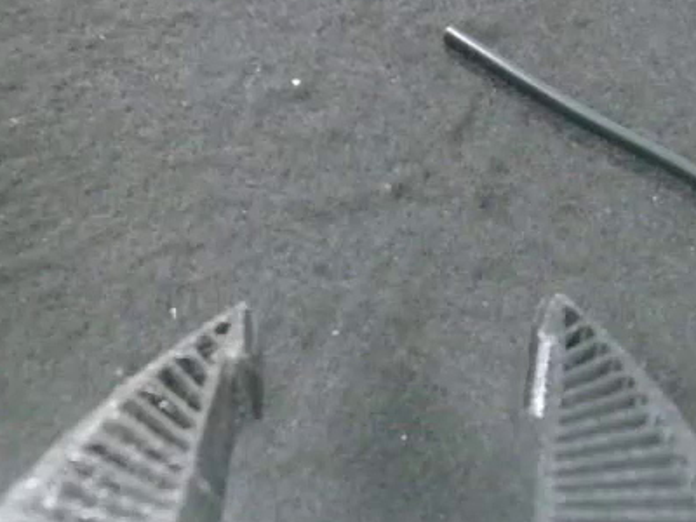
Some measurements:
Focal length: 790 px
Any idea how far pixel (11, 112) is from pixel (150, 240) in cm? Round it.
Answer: 4 cm
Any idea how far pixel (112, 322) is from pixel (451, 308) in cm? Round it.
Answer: 7 cm
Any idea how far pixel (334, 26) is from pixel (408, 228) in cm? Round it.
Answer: 5 cm
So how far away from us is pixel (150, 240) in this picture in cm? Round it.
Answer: 16 cm
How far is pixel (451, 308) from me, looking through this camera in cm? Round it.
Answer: 16 cm
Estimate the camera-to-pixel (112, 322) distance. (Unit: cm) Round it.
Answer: 16 cm
